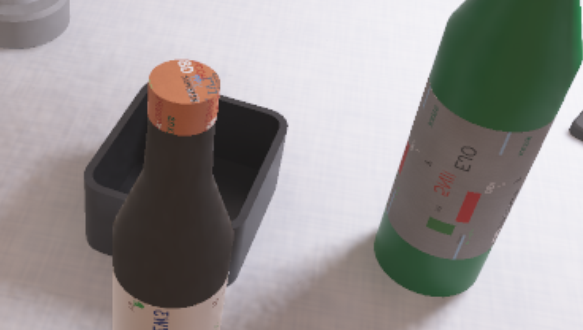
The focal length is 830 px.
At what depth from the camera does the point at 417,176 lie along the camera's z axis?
533 millimetres

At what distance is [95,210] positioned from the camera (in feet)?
1.770

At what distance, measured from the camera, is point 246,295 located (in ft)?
1.835

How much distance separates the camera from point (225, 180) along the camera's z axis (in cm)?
63.3

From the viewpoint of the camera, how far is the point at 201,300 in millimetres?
406

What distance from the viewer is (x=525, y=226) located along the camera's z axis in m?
0.650

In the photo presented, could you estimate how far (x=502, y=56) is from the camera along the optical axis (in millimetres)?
458

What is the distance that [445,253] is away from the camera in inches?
21.81
